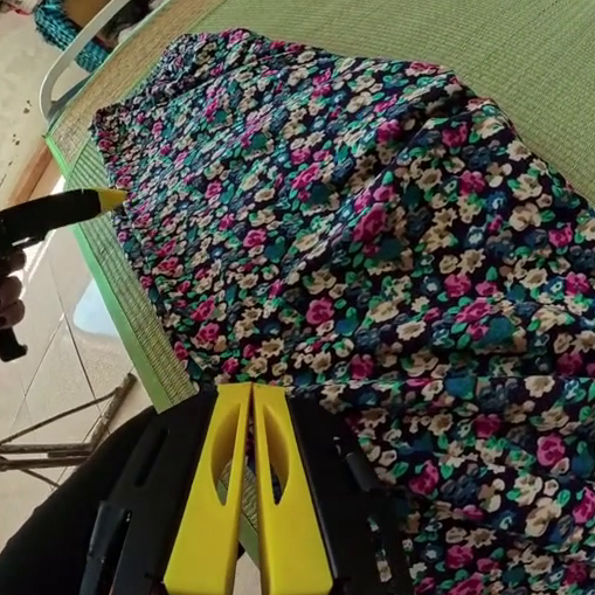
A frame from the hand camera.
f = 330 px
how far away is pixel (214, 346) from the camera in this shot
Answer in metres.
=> 0.217
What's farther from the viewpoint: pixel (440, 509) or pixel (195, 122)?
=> pixel (195, 122)
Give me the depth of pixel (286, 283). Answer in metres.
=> 0.209
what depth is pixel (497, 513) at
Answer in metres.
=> 0.122
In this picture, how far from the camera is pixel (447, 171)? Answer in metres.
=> 0.185
